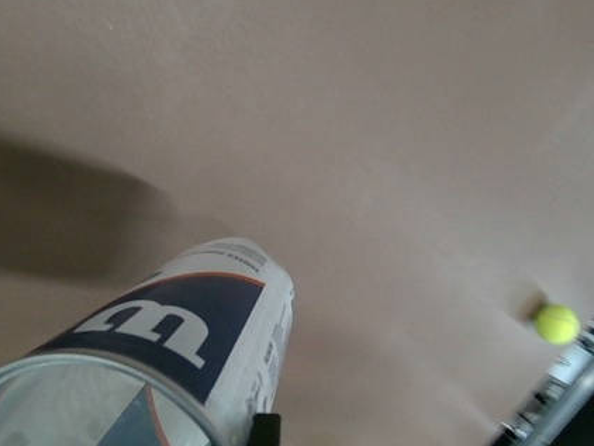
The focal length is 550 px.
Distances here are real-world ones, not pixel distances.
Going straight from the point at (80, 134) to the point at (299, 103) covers 0.147 meters.
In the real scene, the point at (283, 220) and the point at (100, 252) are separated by 0.144 meters, point to point.
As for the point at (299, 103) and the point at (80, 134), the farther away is the point at (299, 103).
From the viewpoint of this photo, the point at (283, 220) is 0.422 meters away.
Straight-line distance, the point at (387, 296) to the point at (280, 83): 0.301 meters.
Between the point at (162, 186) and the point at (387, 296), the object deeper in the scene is the point at (387, 296).
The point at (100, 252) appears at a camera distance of 0.333 meters.
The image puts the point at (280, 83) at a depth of 0.356 meters.
